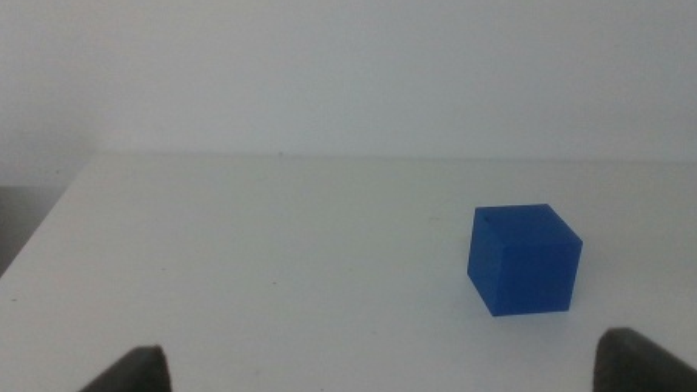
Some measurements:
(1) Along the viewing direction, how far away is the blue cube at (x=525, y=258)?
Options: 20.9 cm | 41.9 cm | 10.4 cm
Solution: 41.9 cm
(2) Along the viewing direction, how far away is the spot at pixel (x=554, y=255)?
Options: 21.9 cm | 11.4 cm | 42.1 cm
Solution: 42.1 cm
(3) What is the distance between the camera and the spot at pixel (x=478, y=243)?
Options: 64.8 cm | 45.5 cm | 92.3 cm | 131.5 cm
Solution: 45.5 cm
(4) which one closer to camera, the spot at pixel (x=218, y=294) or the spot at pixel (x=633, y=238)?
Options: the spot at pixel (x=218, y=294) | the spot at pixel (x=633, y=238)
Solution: the spot at pixel (x=218, y=294)
